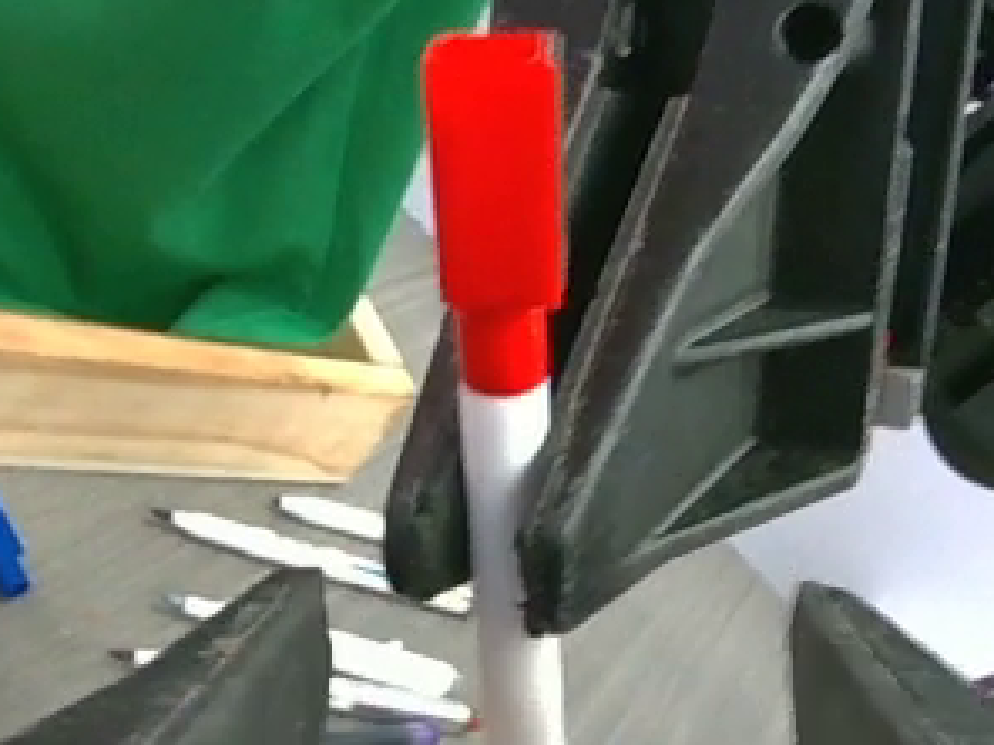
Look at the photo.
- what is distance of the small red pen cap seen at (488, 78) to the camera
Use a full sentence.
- From the lens, the small red pen cap seen at (488, 78) is about 115 mm away.
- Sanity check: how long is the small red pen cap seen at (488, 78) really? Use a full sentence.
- Taking its longest dimension, the small red pen cap seen at (488, 78) measures about 34 mm.
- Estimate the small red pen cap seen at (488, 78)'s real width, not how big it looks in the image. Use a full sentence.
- The small red pen cap seen at (488, 78) is approximately 12 mm in width.
